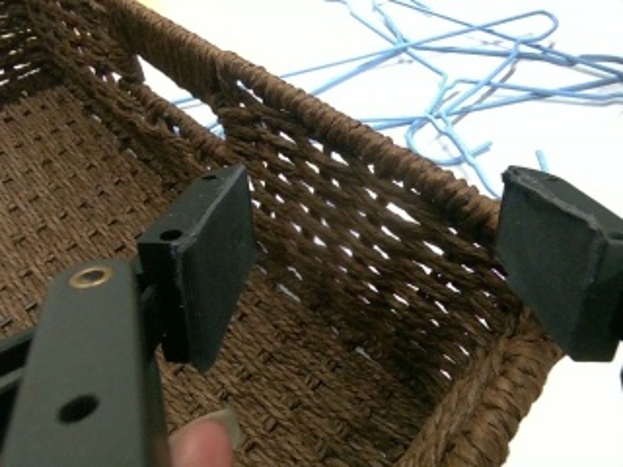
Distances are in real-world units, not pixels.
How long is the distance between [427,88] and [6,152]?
0.31m

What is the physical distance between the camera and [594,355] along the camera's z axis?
7.6cm

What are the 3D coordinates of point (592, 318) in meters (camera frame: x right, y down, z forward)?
(0.052, 0.016, 0.073)

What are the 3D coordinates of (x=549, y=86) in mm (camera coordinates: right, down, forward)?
(211, -130, 356)

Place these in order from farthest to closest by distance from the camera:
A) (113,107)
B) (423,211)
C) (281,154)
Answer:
(113,107)
(281,154)
(423,211)

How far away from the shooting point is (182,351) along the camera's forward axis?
8.2 centimetres

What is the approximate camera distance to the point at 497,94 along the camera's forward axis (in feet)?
1.14

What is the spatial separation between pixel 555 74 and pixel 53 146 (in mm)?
410

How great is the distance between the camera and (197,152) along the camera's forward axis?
0.22m

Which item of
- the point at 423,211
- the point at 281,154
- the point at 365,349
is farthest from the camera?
the point at 365,349

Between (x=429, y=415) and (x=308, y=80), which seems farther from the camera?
(x=308, y=80)

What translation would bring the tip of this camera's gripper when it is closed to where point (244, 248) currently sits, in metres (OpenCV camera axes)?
(-0.030, 0.008, -0.001)

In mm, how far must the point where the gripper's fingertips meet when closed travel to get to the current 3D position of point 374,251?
51

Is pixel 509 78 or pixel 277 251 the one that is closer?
pixel 277 251

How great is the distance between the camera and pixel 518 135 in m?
0.31

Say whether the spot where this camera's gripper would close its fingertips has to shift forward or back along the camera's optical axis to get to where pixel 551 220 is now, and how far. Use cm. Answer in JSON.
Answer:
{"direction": "back", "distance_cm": 2.5}

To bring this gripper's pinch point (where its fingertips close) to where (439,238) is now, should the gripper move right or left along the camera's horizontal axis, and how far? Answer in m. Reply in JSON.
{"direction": "right", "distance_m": 0.026}

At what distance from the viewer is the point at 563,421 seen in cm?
18.5

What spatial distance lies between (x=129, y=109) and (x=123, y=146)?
47mm

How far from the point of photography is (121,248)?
243mm

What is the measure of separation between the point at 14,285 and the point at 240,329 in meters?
0.12

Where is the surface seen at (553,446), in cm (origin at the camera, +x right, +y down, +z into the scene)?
(10.8, 9.5, 17.9)

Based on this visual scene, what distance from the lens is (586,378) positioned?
0.20m

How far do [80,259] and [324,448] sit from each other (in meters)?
0.16

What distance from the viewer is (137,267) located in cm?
8.3

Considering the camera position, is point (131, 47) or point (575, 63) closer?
point (131, 47)
